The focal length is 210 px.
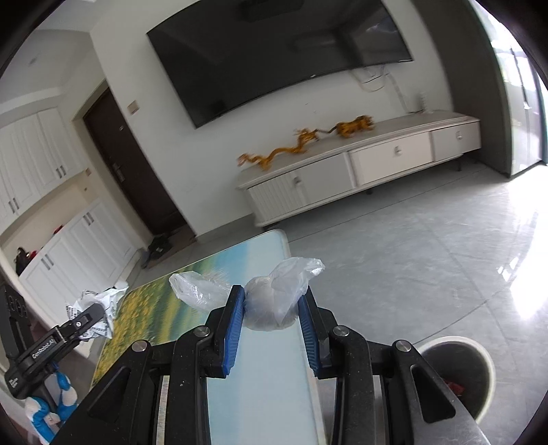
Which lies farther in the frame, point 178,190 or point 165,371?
point 178,190

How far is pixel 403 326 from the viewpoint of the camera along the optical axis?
1.893 ft

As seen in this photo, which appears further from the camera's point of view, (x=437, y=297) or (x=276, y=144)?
(x=276, y=144)

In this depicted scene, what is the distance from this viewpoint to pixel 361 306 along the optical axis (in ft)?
2.380

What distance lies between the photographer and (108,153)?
5.828 feet

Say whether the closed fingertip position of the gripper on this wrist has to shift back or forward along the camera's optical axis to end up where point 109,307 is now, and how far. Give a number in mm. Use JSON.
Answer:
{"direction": "forward", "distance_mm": 58}

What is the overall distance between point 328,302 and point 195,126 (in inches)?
48.28

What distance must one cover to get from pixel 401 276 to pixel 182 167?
1.467m

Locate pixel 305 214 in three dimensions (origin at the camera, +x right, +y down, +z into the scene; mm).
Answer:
(236, -160, 1393)

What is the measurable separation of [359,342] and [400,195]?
133.4 centimetres

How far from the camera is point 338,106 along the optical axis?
3.609ft

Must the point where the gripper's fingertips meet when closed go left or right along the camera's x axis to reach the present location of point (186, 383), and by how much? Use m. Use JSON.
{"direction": "left", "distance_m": 0.028}

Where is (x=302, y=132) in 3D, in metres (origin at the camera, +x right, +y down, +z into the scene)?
(0.192, -0.621, 1.124)

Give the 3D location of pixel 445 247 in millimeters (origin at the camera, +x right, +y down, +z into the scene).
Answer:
(790, 40, 705)

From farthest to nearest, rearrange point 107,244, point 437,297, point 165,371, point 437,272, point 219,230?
1. point 107,244
2. point 219,230
3. point 437,272
4. point 437,297
5. point 165,371

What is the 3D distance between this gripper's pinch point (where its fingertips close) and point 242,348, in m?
0.204

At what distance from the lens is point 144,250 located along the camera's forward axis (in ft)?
7.388

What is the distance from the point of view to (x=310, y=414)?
171 millimetres

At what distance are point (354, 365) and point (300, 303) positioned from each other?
0.049m

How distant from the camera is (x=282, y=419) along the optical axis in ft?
0.579

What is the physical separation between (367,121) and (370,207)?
0.536 m

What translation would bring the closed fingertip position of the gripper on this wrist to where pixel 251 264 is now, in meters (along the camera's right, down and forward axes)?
(-0.039, 0.018, 0.304)

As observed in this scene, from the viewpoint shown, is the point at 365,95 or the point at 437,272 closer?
the point at 437,272

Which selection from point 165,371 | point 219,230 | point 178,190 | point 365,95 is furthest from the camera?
point 219,230

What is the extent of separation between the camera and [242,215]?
5.149 feet

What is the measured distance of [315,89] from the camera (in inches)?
41.01

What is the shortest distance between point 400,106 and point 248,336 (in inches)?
64.13
